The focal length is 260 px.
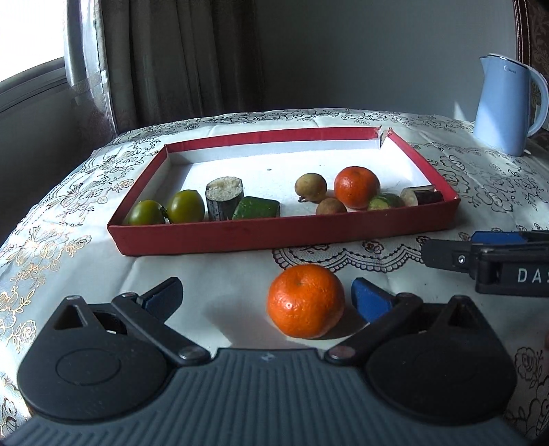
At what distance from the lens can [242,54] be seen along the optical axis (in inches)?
40.95

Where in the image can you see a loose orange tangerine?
(305, 300)

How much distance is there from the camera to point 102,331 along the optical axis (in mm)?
61

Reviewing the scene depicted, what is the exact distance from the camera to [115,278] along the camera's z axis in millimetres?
181

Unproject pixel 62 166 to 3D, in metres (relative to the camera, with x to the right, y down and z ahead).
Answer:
(-0.616, -0.155, 0.578)

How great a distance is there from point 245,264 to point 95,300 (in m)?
0.13

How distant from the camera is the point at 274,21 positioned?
0.98m

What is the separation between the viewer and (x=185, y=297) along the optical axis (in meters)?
0.17

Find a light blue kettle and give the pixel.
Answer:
[507,102]

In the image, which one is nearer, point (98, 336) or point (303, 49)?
point (98, 336)

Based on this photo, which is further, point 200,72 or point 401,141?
point 200,72

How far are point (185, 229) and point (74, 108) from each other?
2.312 feet

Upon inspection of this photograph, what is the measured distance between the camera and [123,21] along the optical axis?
17.91 inches

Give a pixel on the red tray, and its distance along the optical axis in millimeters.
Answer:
(284, 233), 188 millimeters

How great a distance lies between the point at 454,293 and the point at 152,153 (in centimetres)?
45.8

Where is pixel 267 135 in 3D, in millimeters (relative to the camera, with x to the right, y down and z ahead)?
(1, -111, 332)

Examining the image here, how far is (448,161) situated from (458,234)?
0.20 m

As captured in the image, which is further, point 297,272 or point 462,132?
point 462,132

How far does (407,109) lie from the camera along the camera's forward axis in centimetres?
99.0

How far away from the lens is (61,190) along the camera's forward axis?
13.19 inches
